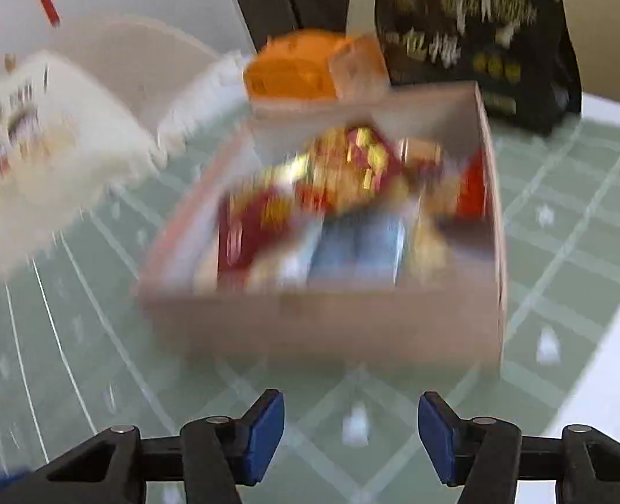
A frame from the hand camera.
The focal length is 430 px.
* **measured depth of the spot at pixel column 37, row 146:** 49.6 cm
* **the spot at pixel column 525, row 384 depth from viewpoint:** 18.4 cm
* **closer one (the spot at pixel column 129, row 155, the spot at pixel column 185, row 378):** The spot at pixel column 185, row 378
* **the spot at pixel column 602, row 250 depth estimate:** 22.4 cm
* **the spot at pixel column 316, row 231 range from camera:** 24.3 cm
* **the spot at pixel column 602, row 250 → the spot at pixel column 129, row 436 length:** 26.4 cm
